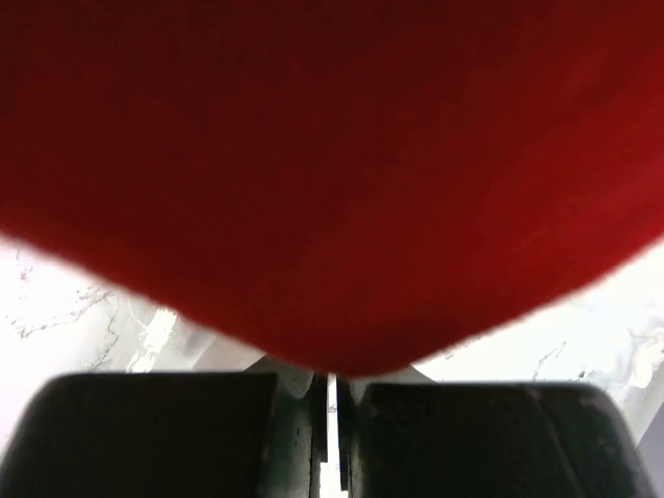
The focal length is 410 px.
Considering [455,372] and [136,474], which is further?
[455,372]

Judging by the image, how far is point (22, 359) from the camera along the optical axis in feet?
0.534

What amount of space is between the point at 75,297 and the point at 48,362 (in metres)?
0.031

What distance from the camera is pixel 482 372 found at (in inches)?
13.58

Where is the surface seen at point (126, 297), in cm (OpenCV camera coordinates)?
(-9.2, 2.0, 17.6)

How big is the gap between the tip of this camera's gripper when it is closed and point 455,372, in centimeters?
21.5

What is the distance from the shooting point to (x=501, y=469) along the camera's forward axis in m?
0.030

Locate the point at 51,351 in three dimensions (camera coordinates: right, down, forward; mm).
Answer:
(-119, 42, 167)

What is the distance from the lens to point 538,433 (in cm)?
3.2

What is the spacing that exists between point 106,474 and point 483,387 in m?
0.030

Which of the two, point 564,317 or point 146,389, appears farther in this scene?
point 564,317

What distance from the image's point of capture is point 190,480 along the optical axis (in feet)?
0.098

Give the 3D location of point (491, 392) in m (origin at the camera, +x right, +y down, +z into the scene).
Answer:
(0.013, 0.012, 0.034)

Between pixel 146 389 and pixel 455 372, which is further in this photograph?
pixel 455 372

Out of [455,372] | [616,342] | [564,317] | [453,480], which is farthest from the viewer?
[616,342]

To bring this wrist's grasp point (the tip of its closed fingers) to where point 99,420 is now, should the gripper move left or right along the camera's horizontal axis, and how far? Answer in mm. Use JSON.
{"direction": "left", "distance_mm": 18}

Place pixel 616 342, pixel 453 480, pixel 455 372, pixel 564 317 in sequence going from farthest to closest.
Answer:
pixel 616 342
pixel 564 317
pixel 455 372
pixel 453 480

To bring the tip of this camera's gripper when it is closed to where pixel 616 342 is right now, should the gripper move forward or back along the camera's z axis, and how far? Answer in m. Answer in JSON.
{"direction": "forward", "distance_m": 0.328}

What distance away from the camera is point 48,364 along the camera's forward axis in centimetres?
16.8

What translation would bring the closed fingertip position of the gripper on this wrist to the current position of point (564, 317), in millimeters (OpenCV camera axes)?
(220, 46, 239)

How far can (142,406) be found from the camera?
3.3cm

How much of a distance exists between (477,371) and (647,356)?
373mm

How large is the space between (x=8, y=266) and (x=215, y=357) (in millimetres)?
99

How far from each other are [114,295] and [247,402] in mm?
165

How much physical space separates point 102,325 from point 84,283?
21mm

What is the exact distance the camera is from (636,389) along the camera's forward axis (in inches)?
22.54

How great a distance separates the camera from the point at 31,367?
0.166m
